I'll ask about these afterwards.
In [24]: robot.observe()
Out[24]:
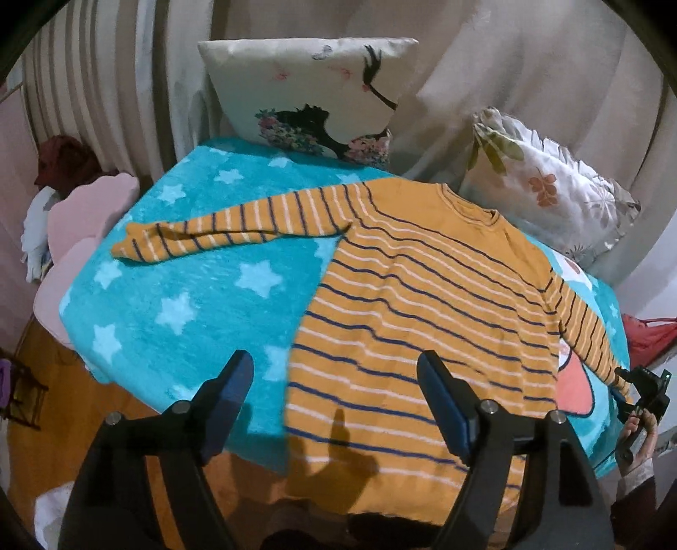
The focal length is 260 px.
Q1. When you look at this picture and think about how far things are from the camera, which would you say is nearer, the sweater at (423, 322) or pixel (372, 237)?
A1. the sweater at (423, 322)

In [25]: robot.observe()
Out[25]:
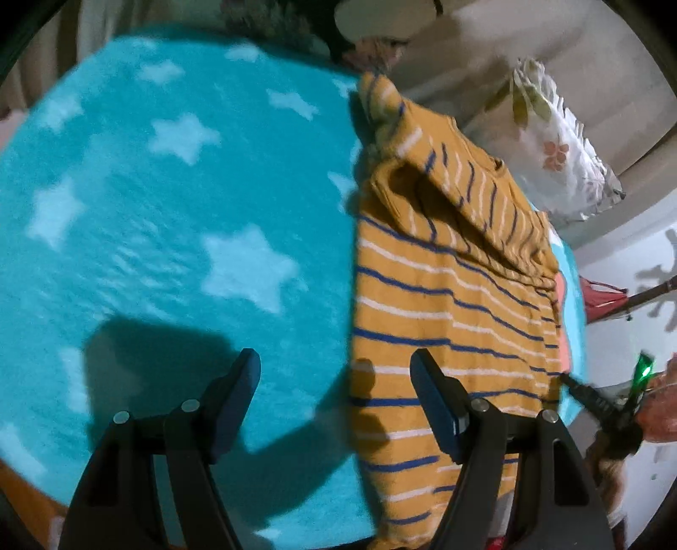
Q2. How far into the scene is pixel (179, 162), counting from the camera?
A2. 13.9 centimetres

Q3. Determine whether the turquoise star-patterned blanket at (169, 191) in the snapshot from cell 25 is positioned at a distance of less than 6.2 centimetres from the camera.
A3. no

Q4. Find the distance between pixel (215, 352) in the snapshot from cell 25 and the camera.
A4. 12.1 centimetres

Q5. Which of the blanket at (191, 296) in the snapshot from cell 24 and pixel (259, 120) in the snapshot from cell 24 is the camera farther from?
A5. pixel (259, 120) in the snapshot from cell 24

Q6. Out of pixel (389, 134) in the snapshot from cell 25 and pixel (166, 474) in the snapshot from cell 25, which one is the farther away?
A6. pixel (389, 134) in the snapshot from cell 25

